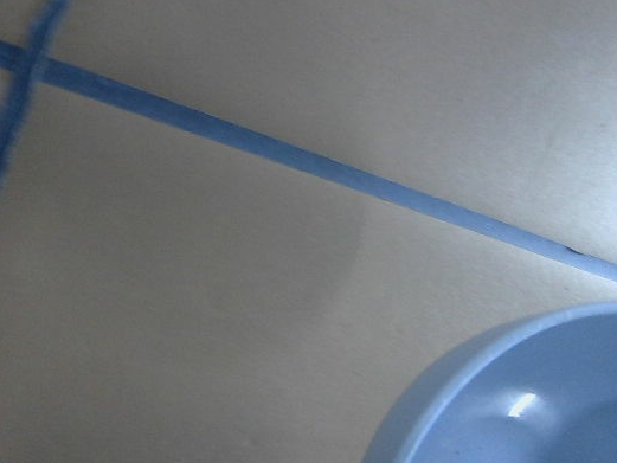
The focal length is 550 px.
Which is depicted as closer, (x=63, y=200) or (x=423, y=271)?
(x=63, y=200)

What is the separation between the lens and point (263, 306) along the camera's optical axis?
254 millimetres

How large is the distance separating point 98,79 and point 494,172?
20.0cm

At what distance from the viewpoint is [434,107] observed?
0.915ft

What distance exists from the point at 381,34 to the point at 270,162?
0.271 feet

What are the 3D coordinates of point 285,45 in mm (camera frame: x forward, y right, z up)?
(248, -10, 83)

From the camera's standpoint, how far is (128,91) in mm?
225

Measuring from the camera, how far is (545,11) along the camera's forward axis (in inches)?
11.79

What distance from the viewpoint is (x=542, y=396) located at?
0.197 meters

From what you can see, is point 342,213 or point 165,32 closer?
point 165,32

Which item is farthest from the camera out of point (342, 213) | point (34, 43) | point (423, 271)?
point (423, 271)

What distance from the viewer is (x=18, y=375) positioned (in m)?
0.218

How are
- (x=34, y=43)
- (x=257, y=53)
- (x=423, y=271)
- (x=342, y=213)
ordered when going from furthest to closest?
(x=423, y=271) > (x=342, y=213) > (x=257, y=53) > (x=34, y=43)

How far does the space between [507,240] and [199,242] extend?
6.68 inches

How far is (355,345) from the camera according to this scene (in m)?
0.274

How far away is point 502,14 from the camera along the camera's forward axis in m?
0.289

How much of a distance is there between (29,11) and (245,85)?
87 mm

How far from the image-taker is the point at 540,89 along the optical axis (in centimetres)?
30.3

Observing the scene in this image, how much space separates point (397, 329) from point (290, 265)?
0.226 feet

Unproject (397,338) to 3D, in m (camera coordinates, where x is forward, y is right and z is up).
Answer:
(0.283, 0.046, -0.055)

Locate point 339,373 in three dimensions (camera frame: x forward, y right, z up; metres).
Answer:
(0.272, 0.015, -0.071)

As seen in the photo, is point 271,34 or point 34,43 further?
point 271,34

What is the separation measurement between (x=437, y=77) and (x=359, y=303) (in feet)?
0.393
